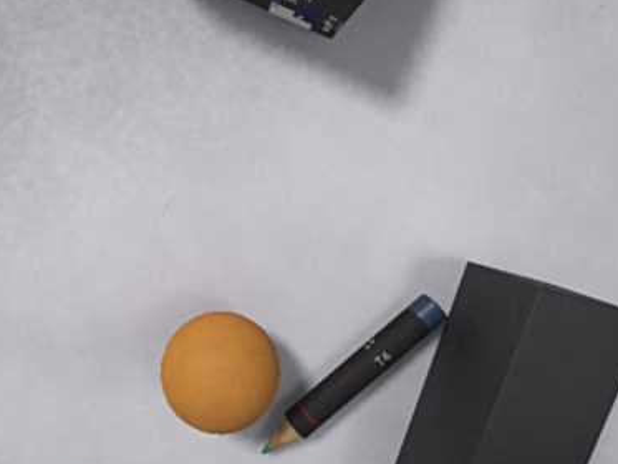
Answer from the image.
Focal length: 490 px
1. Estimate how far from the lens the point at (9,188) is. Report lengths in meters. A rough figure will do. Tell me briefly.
The point at (9,188) sits 0.22 m from the camera.
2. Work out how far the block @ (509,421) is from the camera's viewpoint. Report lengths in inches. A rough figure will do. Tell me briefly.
Seen from the camera, the block @ (509,421) lies at a depth of 9 in.
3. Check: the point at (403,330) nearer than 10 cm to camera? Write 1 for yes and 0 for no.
0
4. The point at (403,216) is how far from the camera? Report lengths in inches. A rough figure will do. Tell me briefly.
The estimated depth of the point at (403,216) from the camera is 10 in.
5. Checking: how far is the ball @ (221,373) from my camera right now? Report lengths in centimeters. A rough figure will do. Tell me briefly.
Seen from the camera, the ball @ (221,373) lies at a depth of 20 cm.
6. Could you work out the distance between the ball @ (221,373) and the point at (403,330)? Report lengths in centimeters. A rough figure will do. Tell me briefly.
The 3D distance between the ball @ (221,373) and the point at (403,330) comes to 10 cm.
